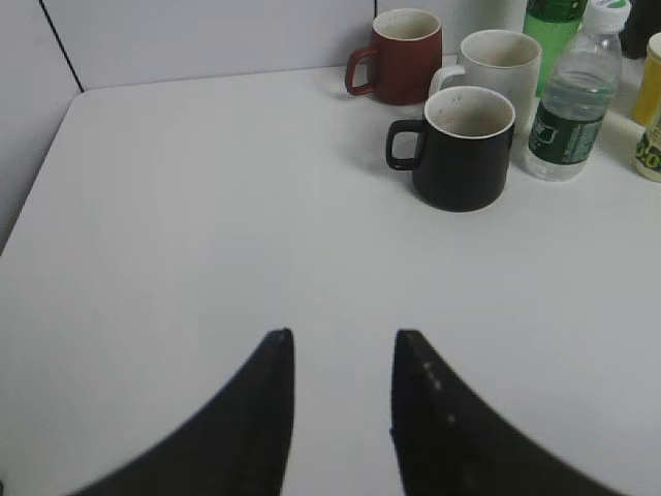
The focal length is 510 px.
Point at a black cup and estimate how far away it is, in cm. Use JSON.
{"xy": [465, 147], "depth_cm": 43.1}
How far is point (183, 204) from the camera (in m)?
0.511
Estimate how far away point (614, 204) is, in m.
0.484
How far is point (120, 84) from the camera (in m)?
0.668
